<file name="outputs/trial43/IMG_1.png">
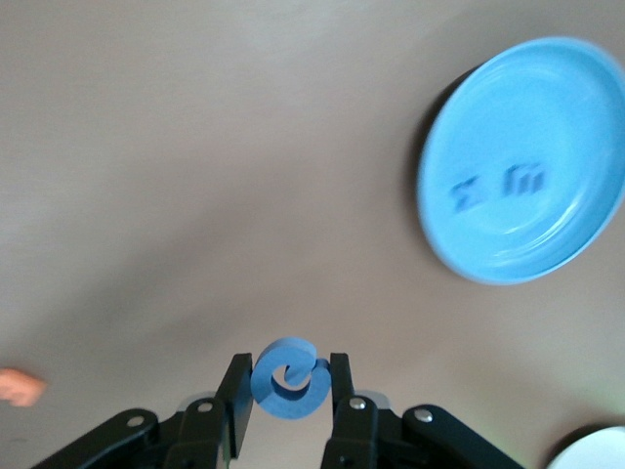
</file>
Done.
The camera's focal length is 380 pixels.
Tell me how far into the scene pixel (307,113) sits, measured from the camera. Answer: 28.2 cm
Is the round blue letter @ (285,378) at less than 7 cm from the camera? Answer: No
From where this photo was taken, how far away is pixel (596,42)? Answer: 30.9 cm
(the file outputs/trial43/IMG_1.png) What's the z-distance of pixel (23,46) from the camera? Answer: 23.5 cm
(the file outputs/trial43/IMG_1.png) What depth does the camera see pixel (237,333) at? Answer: 32.6 cm
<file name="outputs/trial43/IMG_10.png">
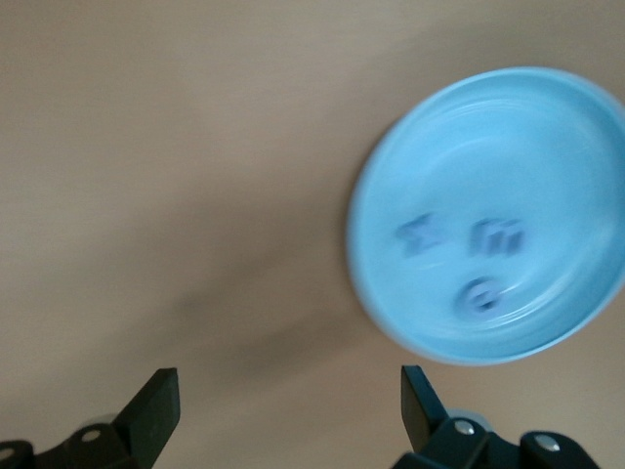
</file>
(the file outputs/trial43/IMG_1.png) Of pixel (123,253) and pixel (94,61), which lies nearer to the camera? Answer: Pixel (94,61)
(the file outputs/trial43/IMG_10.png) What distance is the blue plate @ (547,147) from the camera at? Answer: 25.3 cm
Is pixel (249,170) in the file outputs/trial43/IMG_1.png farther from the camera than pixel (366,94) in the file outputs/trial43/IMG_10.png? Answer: Yes
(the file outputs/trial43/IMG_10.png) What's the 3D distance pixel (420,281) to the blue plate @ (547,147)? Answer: 12.5 cm
